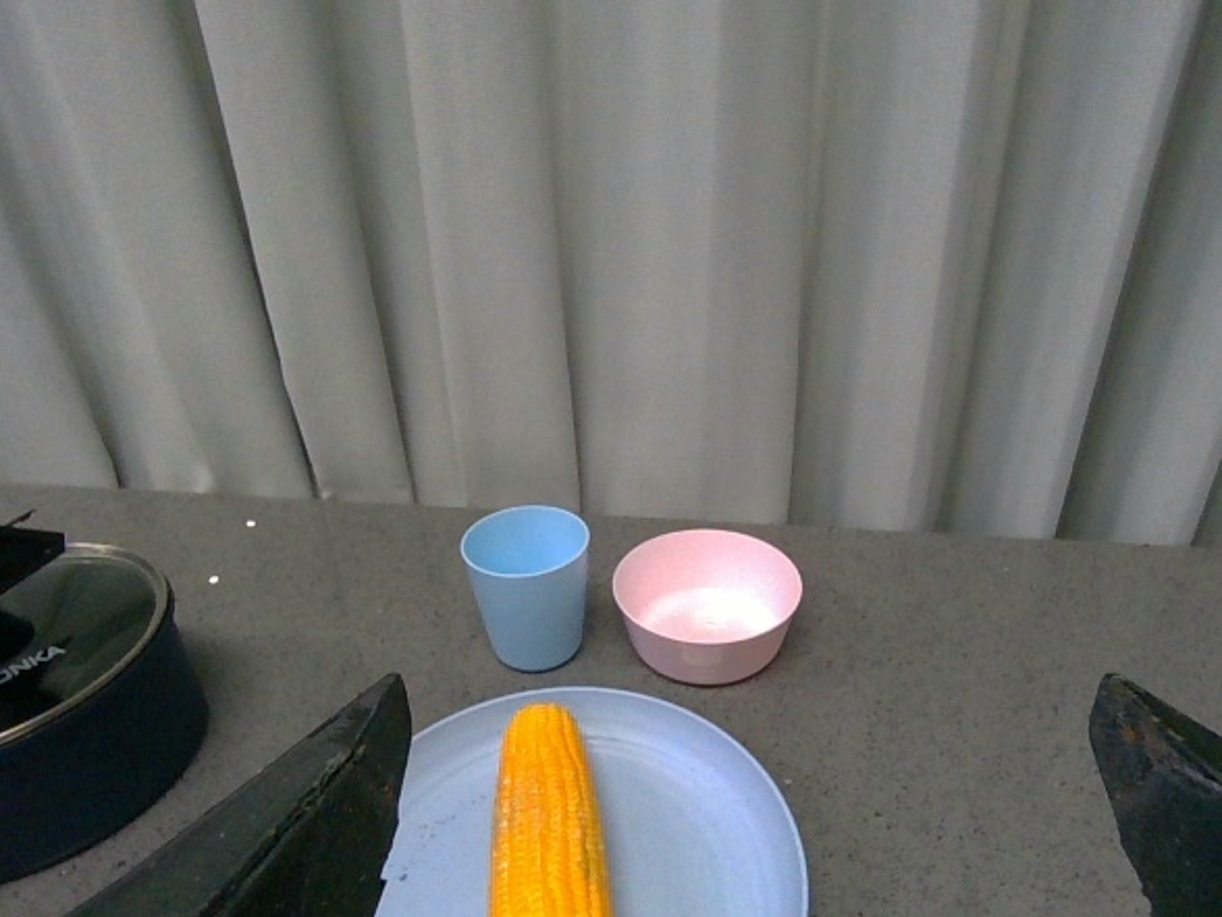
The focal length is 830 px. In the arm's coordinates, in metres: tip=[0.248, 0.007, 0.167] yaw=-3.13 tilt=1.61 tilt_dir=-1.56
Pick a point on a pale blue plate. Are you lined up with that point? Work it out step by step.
Pale blue plate: at (709, 872)
Where the gripper would land if lowered vertically: below the image
Gap right in the image ≈ 0.004 m
Gap up in the image ≈ 0.184 m
Image right, in the arm's axes = (cos(yaw), sin(yaw)) = (cos(-3.13), sin(-3.13)) = (-1.000, -0.012)
Image up, in the arm's axes = (-sin(yaw), cos(yaw)) = (0.012, -1.000)
Move = gap right · image right + gap up · image up = 0.004 · (-1.000, -0.012) + 0.184 · (0.012, -1.000) = (-0.002, -0.184) m
Goal = tip + move = (0.248, 0.007) + (-0.002, -0.184) = (0.246, -0.177) m
Distance to move = √((-0.002)² + (-0.184)²) = 0.184 m
Lined up (within 0.02 m)? 0.184 ≥ 0.02, so no
